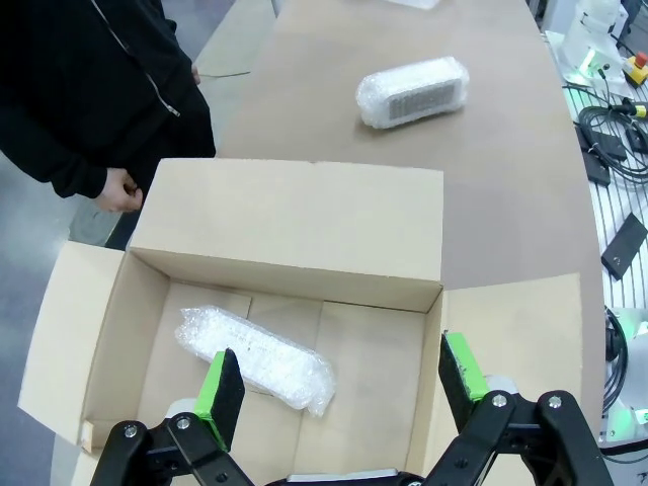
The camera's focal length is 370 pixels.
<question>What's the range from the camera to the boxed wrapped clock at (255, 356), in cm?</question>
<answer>34.5 centimetres</answer>
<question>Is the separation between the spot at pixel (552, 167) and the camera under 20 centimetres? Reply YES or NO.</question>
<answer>NO</answer>
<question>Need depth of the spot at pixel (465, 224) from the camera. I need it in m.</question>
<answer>0.459 metres</answer>
